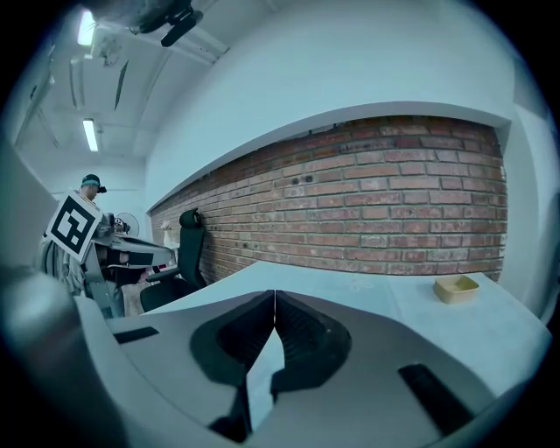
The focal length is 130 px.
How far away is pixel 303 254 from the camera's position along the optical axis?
0.66 meters

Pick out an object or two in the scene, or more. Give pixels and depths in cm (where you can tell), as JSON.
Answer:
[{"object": "tray", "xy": [457, 289]}, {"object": "brick wall", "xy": [394, 210], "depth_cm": 43.1}]

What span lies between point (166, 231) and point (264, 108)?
1.69 m

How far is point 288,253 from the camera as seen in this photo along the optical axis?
2.296 feet

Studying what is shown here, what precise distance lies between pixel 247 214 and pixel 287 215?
0.29 meters

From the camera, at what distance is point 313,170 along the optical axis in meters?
0.59

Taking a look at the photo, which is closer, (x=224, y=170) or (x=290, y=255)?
(x=290, y=255)

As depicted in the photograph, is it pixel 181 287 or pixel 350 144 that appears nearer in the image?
pixel 350 144

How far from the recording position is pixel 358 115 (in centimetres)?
39.2

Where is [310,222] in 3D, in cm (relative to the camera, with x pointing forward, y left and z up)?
(62.3, -15.0, 1.6)

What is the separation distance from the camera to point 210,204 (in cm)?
104.7

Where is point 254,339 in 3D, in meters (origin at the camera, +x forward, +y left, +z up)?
(0.078, 0.018, -0.082)

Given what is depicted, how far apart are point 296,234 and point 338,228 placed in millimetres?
208

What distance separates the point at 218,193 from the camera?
3.196ft

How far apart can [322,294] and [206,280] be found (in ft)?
4.14

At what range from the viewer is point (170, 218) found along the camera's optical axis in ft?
5.64

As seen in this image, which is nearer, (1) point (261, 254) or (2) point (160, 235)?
(1) point (261, 254)

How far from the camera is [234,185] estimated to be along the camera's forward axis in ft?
2.84
